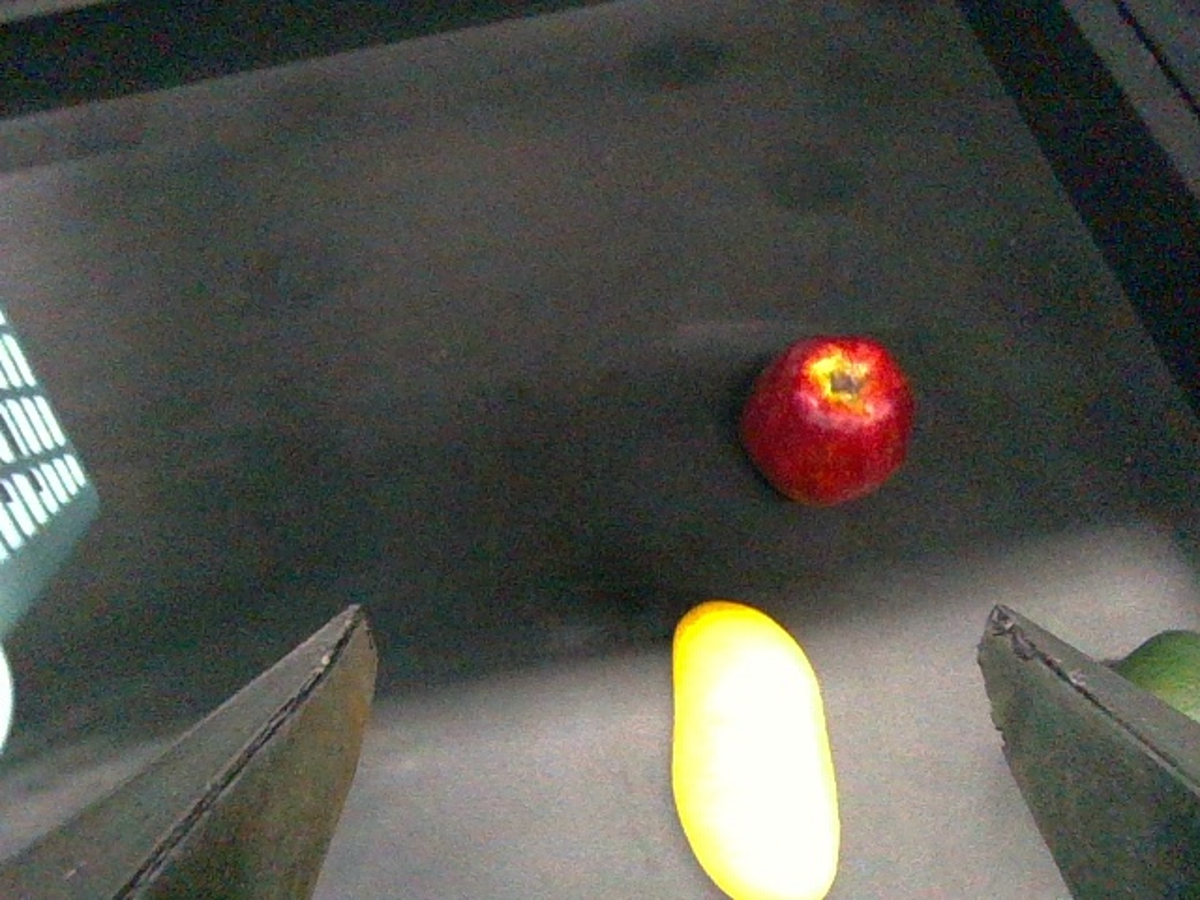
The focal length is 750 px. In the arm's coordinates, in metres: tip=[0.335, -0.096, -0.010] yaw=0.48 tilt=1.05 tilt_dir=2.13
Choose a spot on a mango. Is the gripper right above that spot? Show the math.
Mango: pixel (754, 750)
Going straight down, the gripper lands at: (689, 790)
Offset right in the picture ≈ 0.025 m
Offset up in the picture ≈ 0.013 m
Picture right, in the arm's axes = (cos(yaw), sin(yaw)) = (cos(0.48), sin(0.48)) = (0.887, 0.462)
Picture up, in the arm's axes = (-sin(yaw), cos(yaw)) = (-0.462, 0.887)
Move = offset right * picture right + offset up * picture up = 0.025 * (0.887, 0.462) + 0.013 * (-0.462, 0.887) = (0.016, 0.023) m
Target = tip + move = (0.335, -0.096) + (0.016, 0.023) = (0.351, -0.073) m
Distance to move = sqrt(0.016^2 + 0.023^2) = 0.028 m
Lined up (within 0.02 m)? 0.028 >= 0.02, so no
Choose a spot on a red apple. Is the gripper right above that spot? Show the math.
Red apple: pixel (829, 417)
Going straight down, the gripper lands at: (689, 790)
Offset right in the picture ≈ 0.064 m
Offset up in the picture ≈ 0.137 m
Picture right, in the arm's axes = (cos(yaw), sin(yaw)) = (cos(0.48), sin(0.48)) = (0.887, 0.462)
Picture up, in the arm's axes = (-sin(yaw), cos(yaw)) = (-0.462, 0.887)
Move = offset right * picture right + offset up * picture up = 0.064 * (0.887, 0.462) + 0.137 * (-0.462, 0.887) = (-0.007, 0.151) m
Target = tip + move = (0.335, -0.096) + (-0.007, 0.151) = (0.328, 0.055) m
Distance to move = sqrt((-0.007)^2 + 0.151^2) = 0.151 m
Lined up (within 0.02 m)? 0.151 >= 0.02, so no
